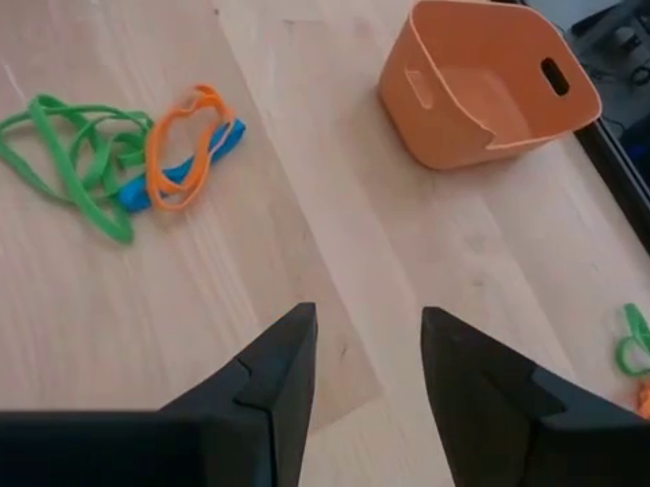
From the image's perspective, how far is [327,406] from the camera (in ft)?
0.681

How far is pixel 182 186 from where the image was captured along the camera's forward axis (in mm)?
213

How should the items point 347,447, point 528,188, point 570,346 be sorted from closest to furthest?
point 347,447, point 570,346, point 528,188

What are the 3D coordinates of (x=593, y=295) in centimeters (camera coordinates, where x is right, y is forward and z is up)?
(19.9, 32.0, -3.9)

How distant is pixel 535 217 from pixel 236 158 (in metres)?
0.227

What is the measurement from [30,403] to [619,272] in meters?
0.392

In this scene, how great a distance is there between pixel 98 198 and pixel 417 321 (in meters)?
0.176

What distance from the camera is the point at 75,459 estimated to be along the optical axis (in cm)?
3.5

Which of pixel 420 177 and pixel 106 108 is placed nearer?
pixel 106 108

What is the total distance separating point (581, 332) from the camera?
299 millimetres

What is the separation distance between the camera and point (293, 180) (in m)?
0.253

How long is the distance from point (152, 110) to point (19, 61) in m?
0.064

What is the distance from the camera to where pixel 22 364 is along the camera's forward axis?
16.7 centimetres

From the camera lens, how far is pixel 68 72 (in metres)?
0.223

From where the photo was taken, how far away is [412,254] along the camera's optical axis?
26.6 centimetres

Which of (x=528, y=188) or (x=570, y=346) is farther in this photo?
(x=528, y=188)

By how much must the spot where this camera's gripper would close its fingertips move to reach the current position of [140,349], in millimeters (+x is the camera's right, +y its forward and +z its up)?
(-90, 77, -26)

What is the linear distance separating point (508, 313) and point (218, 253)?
0.608 feet

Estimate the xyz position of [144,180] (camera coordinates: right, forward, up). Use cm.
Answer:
(-8.4, 20.5, 2.9)

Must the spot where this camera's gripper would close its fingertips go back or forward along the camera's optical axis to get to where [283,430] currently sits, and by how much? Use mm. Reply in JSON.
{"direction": "back", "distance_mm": 45}

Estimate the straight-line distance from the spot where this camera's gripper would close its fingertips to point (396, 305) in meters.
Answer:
0.141

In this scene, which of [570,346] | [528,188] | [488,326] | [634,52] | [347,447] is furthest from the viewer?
[634,52]

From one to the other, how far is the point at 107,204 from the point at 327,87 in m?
0.161

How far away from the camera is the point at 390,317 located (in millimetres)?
242

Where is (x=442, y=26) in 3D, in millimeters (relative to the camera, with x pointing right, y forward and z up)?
(81, 301, 150)

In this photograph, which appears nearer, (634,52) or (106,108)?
(106,108)

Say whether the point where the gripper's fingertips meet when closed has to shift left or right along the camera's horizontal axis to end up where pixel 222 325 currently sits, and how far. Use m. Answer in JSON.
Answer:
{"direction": "left", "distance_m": 0.059}
